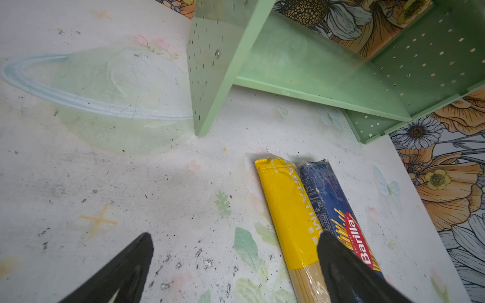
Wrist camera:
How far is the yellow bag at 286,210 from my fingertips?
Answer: approximately 7.0 in
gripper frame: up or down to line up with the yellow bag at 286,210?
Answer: down
